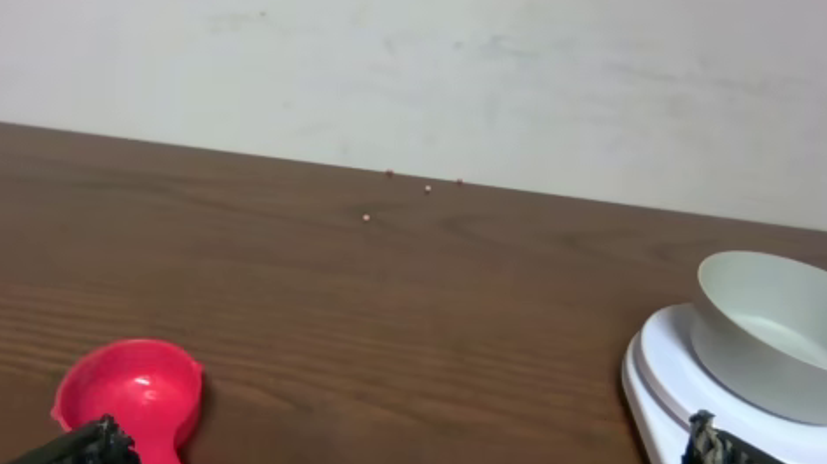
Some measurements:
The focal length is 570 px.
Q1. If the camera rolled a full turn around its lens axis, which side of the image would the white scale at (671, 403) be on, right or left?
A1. right

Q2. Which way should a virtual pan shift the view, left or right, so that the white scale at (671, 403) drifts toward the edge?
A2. left

